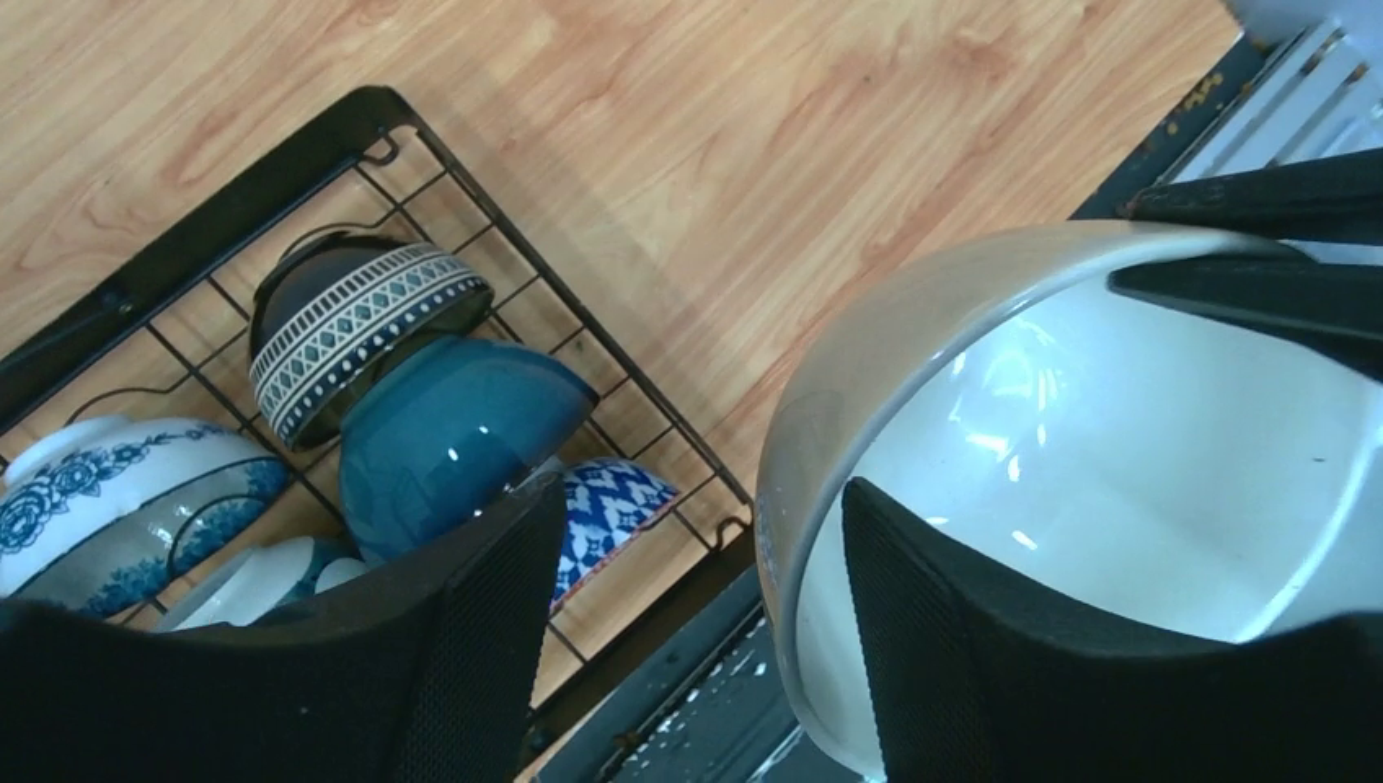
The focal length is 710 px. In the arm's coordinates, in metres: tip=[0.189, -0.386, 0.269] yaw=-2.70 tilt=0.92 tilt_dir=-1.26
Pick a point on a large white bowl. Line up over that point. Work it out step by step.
Large white bowl: pixel (1131, 444)
Spot straight below the gripper: (627, 444)
Error right in the image ≈ 0.095 m
Error up in the image ≈ 0.011 m
Image right, in the arm's axes = (cos(yaw), sin(yaw)) = (cos(-2.70), sin(-2.70)) = (-0.904, -0.427)
Image up, in the arm's axes = (-sin(yaw), cos(yaw)) = (0.427, -0.904)
Move = error right × image right + error up × image up = 0.095 × (-0.904, -0.427) + 0.011 × (0.427, -0.904) = (-0.081, -0.051) m
Target = tip + move = (0.189, -0.386) + (-0.081, -0.051) = (0.108, -0.437) m
Length of the move = √((-0.081)² + (-0.051)²) = 0.096 m
Already lined up (within 0.02 m)? 0.096 ≥ 0.02, so no
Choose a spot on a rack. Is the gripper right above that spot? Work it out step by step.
Rack: pixel (141, 354)
Spot straight below the gripper: (627, 444)
Error right in the image ≈ -0.243 m
Error up in the image ≈ 0.041 m
Image right, in the arm's axes = (cos(yaw), sin(yaw)) = (cos(-2.70), sin(-2.70)) = (-0.904, -0.427)
Image up, in the arm's axes = (-sin(yaw), cos(yaw)) = (0.427, -0.904)
Move = error right × image right + error up × image up = -0.243 × (-0.904, -0.427) + 0.041 × (0.427, -0.904) = (0.237, 0.067) m
Target = tip + move = (0.189, -0.386) + (0.237, 0.067) = (0.426, -0.319) m
Length of the move = √(0.237² + 0.067²) = 0.246 m
Lined up (within 0.02 m)? 0.246 ≥ 0.02, so no
